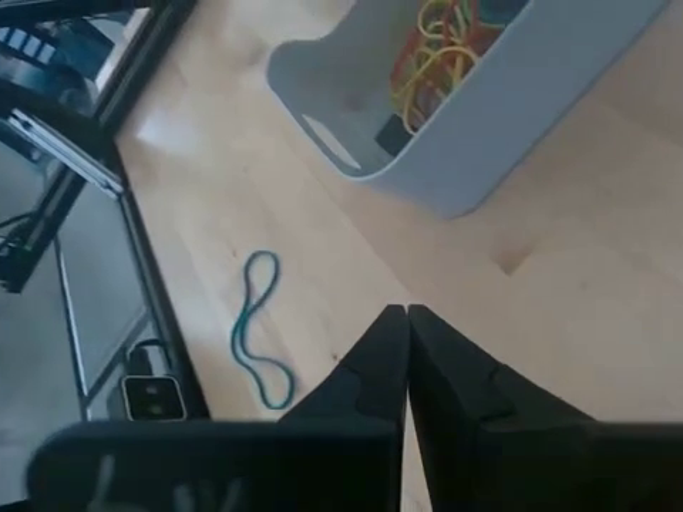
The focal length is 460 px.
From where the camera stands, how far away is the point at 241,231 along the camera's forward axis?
0.393m

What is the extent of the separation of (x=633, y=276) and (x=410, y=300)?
115mm

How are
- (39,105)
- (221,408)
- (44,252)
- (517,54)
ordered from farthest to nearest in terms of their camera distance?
(44,252)
(39,105)
(221,408)
(517,54)

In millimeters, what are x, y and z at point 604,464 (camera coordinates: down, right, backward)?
(16, 20, -34)

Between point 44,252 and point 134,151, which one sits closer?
point 134,151

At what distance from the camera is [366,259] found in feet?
0.973

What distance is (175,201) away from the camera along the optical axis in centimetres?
48.1

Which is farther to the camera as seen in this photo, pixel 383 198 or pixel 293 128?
pixel 293 128

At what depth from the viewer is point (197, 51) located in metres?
0.542

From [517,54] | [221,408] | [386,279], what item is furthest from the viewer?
[221,408]

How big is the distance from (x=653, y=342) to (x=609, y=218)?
5.8cm

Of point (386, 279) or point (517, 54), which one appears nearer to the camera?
point (517, 54)

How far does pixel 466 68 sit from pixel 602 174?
87 millimetres

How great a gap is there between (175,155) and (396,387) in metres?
0.496

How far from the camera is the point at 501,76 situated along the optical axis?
0.616 ft

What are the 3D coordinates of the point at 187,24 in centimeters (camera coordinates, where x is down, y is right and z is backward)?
(-28.9, -19.2, -58.2)

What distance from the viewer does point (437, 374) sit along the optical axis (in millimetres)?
77

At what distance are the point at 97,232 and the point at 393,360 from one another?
594mm

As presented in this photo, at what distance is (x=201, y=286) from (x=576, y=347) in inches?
12.13

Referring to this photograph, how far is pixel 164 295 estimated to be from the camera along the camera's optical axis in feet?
1.474

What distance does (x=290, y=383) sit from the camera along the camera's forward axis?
310 millimetres

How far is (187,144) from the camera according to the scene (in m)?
0.498

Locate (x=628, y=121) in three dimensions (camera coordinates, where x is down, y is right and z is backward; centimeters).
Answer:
(-6.4, 13.7, -21.3)
